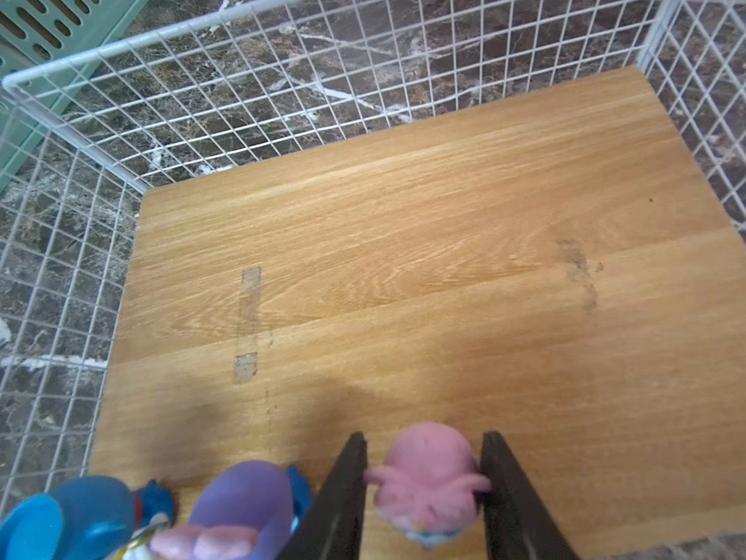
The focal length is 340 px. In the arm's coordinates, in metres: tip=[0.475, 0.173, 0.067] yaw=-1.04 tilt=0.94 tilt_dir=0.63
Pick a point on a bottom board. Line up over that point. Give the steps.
Bottom board: pixel (414, 246)
Going straight down, the gripper lands at: (424, 452)
Offset right in the picture ≈ -0.009 m
Offset up in the picture ≈ 0.081 m
Picture right, in the arm's axes = (cos(yaw), sin(yaw)) = (cos(-1.04), sin(-1.04)) = (0.506, -0.862)
Picture up, in the arm's axes = (-sin(yaw), cos(yaw)) = (0.862, 0.506)
Move = offset right × picture right + offset up × picture up = -0.009 × (0.506, -0.862) + 0.081 × (0.862, 0.506) = (0.065, 0.049) m
Target = tip + move = (0.475, 0.173) + (0.065, 0.049) = (0.540, 0.222) m
Length of the move = √(0.065² + 0.049²) = 0.081 m
Lined up to begin with (within 0.02 m)? 0.081 ≥ 0.02, so no
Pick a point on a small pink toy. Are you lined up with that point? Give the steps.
Small pink toy: pixel (429, 480)
Going straight down, the gripper lands at: (424, 452)
Offset right in the picture ≈ 0.001 m
Offset up in the picture ≈ -0.005 m
Picture right, in the arm's axes = (cos(yaw), sin(yaw)) = (cos(-1.04), sin(-1.04)) = (0.506, -0.862)
Picture up, in the arm's axes = (-sin(yaw), cos(yaw)) = (0.862, 0.506)
Move = offset right × picture right + offset up × picture up = 0.001 × (0.506, -0.862) + (-0.005) × (0.862, 0.506) = (-0.004, -0.003) m
Target = tip + move = (0.475, 0.173) + (-0.004, -0.003) = (0.471, 0.170) m
Length of the move = √((-0.004)² + (-0.003)²) = 0.005 m
Lined up (within 0.02 m)? 0.005 < 0.02, so yes
